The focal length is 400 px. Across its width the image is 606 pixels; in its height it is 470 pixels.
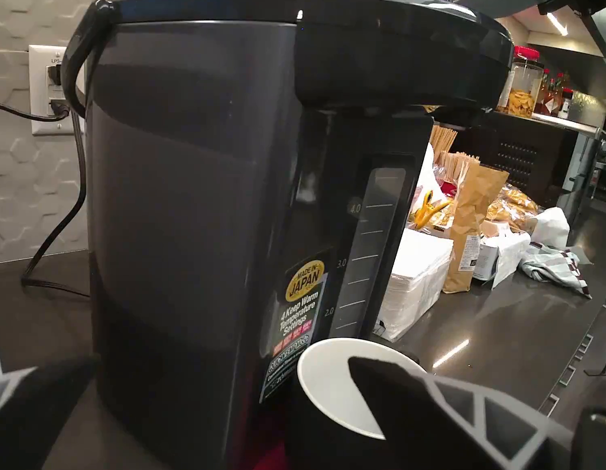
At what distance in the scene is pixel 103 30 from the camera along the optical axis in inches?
8.24

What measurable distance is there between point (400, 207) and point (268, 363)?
15.2 cm

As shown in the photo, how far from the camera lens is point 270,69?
17.4cm

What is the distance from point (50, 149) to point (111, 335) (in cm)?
37.4

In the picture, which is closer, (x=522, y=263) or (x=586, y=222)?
(x=522, y=263)

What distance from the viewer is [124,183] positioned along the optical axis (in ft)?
0.743

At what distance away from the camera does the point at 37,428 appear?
70mm

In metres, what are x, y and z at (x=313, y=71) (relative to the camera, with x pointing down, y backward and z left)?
(-0.071, -0.173, -0.006)

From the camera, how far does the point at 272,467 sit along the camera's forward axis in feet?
0.948

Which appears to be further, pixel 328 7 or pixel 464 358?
pixel 464 358

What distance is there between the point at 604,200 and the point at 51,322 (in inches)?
71.65

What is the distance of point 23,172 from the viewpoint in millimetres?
485

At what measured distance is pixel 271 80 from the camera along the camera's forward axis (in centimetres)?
17.5

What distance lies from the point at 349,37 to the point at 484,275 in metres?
0.602

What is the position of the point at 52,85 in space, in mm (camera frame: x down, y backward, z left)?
(-209, -473, 331)

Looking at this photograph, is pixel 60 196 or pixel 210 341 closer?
pixel 210 341

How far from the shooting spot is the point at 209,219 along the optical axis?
0.205 m
